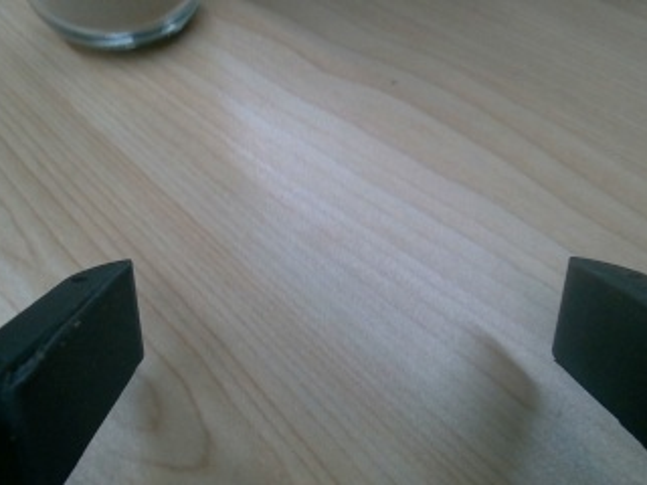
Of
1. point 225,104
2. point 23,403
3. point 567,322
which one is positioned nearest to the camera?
point 23,403

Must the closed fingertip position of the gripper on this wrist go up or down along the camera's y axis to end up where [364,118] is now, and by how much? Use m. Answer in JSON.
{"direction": "up", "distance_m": 0.053}

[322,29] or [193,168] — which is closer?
[193,168]

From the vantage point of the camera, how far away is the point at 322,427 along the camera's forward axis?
0.110 m

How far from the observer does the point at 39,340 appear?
5.9 centimetres

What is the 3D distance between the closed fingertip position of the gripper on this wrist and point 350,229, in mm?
30

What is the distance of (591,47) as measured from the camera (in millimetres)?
197

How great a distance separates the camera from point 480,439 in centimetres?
11.2

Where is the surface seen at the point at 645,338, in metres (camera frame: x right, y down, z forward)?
(0.052, 0.016, 0.073)

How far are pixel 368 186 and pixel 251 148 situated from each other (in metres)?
0.043

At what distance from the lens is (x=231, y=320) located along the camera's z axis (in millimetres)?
122

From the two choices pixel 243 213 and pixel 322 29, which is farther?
pixel 322 29

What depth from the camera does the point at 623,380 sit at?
7.8cm

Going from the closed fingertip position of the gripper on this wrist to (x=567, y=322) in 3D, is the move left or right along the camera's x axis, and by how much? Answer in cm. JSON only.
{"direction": "right", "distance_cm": 4.6}

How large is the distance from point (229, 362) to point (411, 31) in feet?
0.525

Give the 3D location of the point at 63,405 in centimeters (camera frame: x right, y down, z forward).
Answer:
(-3.8, 2.4, 6.2)

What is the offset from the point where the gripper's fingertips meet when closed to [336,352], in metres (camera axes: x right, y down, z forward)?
(0.000, 0.024, 0.007)

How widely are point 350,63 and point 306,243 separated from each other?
8.7 centimetres

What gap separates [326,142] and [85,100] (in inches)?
3.57

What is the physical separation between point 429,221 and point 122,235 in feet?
0.317

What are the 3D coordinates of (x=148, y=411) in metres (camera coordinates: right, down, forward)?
(-0.044, 0.043, 0.109)

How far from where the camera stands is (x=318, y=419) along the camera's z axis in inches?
4.38

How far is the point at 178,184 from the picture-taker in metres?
0.143

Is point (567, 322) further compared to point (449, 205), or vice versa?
point (449, 205)

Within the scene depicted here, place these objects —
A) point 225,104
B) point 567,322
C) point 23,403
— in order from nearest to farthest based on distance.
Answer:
point 23,403, point 567,322, point 225,104

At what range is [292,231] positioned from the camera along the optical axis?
0.138m
